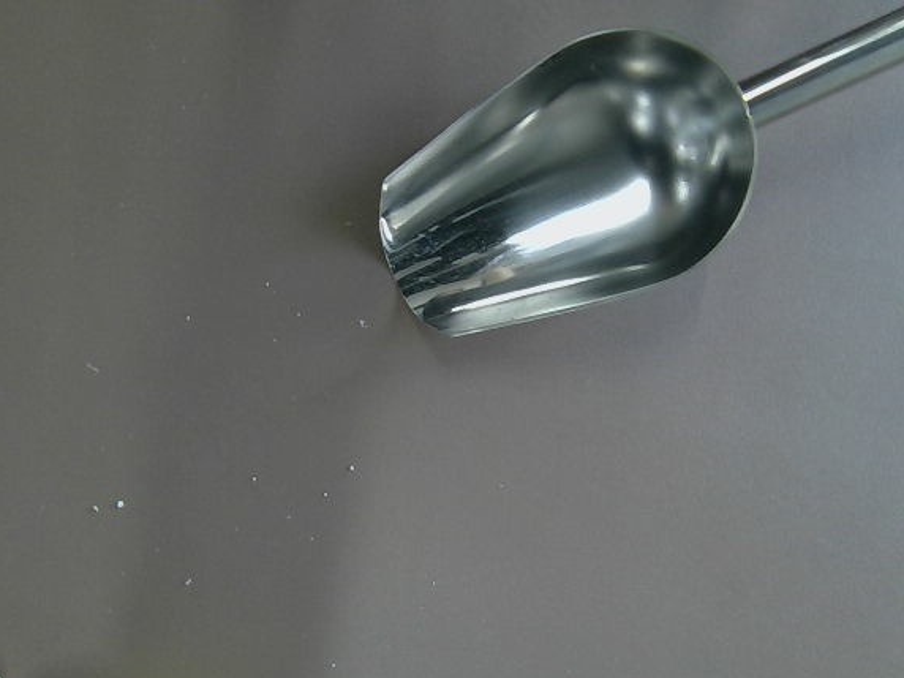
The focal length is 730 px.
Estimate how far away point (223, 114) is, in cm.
31.6
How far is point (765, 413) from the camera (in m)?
0.317
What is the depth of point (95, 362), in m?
0.319
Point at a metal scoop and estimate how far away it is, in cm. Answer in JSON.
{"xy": [577, 184], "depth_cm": 28.7}
